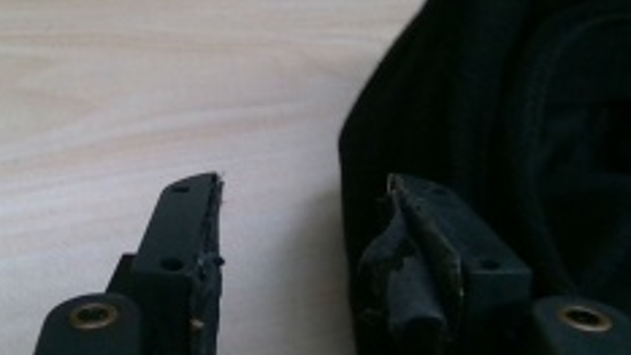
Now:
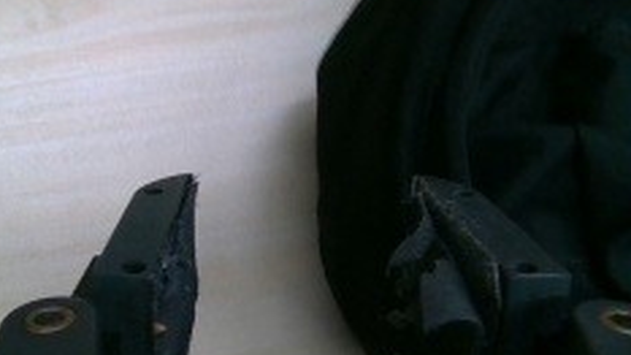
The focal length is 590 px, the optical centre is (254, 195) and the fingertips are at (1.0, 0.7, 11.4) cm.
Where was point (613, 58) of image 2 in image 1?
out of view
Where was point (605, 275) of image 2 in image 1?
out of view
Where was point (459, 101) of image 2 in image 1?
[519, 147]
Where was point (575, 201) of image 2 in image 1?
out of view
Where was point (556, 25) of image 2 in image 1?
[607, 90]
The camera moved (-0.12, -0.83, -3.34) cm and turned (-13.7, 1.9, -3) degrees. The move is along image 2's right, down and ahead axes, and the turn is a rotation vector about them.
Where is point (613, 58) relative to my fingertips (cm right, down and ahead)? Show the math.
Match in image 1: out of view, so can't triangulate
Depth by eye ~ 19.8 cm
Right of the camera ~ 12.2 cm
Down from the camera ~ -4.7 cm
Offset = (right, down, depth) - fingertips = (12.2, -4.7, 19.8) - (1.0, 0.7, 11.4) = (11.2, -5.4, 8.4) cm
Between the fingers? no
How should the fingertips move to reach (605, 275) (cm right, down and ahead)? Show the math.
Match in image 1: out of view, so can't triangulate
Depth by eye ~ 15.7 cm
Right of the camera = (x - centre x) * depth / focal length = (605 - 254) * 15.7 / 590 = 9.3 cm
Down from the camera = (y - centre y) * depth / focal length = (275 - 195) * 15.7 / 590 = 2.1 cm
Offset = (right, down, depth) - fingertips = (9.3, 2.1, 15.7) - (1.0, 0.7, 11.4) = (8.3, 1.4, 4.3) cm
Between the fingers? no
